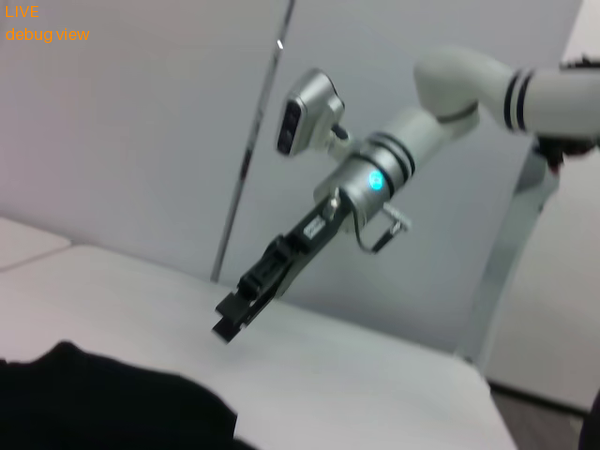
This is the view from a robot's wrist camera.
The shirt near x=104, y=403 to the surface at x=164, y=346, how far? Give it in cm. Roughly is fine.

15 centimetres

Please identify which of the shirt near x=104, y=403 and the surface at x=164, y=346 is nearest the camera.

the shirt near x=104, y=403

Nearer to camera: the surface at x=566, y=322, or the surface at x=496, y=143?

the surface at x=496, y=143

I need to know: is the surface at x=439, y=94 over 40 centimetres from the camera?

yes

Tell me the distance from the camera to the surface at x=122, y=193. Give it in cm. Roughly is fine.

82 centimetres

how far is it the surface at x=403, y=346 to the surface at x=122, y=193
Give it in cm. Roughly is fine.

45 centimetres

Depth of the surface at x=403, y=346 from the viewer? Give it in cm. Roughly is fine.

77 centimetres

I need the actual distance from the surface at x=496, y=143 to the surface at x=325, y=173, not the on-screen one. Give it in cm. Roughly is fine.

23 centimetres

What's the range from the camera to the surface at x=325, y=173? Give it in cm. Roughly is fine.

78 centimetres

